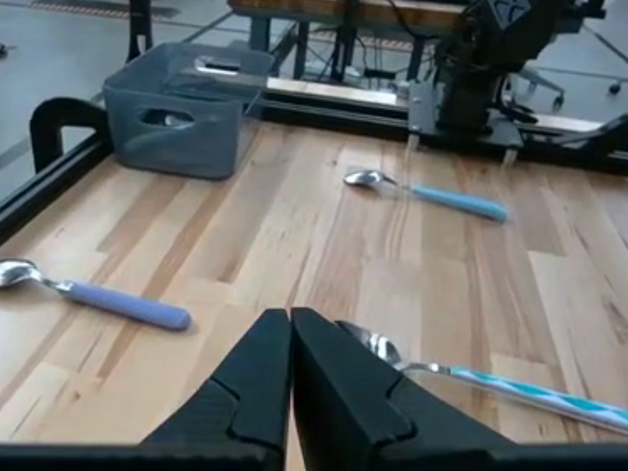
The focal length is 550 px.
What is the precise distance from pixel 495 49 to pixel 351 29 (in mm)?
1094

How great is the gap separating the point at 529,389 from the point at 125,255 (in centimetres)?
29.1

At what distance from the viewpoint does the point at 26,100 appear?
119.63 inches

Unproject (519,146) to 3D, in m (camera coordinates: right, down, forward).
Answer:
(0.223, -0.099, 0.637)

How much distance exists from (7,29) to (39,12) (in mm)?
702

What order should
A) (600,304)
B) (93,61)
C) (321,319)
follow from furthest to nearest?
(93,61) → (600,304) → (321,319)

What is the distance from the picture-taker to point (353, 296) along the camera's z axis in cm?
40.6

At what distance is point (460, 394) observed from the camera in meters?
0.34

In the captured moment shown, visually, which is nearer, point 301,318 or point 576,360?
point 301,318

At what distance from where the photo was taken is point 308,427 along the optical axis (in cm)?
8.9

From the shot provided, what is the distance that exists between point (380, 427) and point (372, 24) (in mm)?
1652

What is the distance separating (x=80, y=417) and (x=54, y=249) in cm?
17.1

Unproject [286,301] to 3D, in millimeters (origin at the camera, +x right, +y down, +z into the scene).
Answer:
(-21, 47, 390)

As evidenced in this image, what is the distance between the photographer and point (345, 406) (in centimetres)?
7.0

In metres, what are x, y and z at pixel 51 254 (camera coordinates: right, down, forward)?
(-0.202, 0.014, 0.399)

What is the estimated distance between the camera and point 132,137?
20.33 inches

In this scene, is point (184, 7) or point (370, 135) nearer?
point (370, 135)

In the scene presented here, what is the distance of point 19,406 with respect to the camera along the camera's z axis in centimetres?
28.0

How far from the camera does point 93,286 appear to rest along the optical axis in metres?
0.36

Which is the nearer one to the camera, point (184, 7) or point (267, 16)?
point (267, 16)

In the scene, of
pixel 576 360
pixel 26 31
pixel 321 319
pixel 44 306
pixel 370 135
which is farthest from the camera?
pixel 26 31

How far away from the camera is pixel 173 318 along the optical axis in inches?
13.71

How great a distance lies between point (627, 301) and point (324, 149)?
0.33 metres
